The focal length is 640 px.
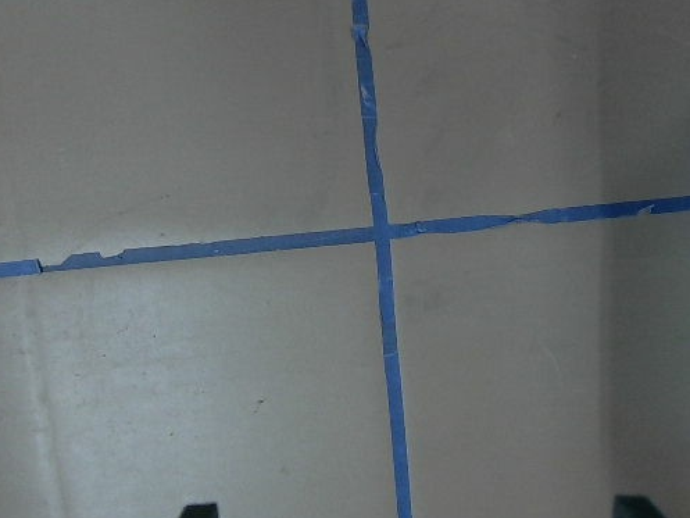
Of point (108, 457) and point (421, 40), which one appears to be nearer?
point (421, 40)

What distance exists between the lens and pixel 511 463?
17.71 inches

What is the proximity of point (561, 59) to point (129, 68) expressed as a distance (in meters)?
0.280

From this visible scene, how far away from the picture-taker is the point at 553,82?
0.418 meters

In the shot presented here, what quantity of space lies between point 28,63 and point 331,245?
228mm

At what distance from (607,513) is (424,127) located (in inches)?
12.02

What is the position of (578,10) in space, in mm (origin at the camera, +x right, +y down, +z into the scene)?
(150, -160, 412)

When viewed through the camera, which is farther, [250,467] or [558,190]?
[250,467]

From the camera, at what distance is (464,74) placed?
41.9cm

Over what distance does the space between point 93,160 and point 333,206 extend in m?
0.161

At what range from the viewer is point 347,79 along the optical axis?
0.421 m

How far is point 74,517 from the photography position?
463 millimetres

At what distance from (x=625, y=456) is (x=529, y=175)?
212mm

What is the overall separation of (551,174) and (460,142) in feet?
0.214

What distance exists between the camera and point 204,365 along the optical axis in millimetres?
447

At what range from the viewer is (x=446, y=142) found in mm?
425

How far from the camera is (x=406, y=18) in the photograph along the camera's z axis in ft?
1.364

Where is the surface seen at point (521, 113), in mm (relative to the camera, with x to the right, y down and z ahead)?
(116, -96, 421)

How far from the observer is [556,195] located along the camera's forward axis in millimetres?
427

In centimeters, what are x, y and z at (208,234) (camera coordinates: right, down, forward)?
(-9.1, -1.7, 43.6)

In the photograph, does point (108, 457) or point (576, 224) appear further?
point (108, 457)
